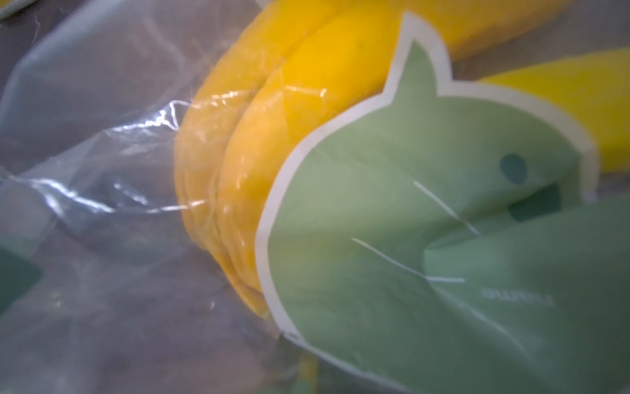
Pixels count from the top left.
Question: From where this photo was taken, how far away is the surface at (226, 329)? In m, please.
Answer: 0.113m

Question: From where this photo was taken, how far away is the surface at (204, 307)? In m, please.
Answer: 0.119m

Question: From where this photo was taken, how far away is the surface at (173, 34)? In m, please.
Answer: 0.163m

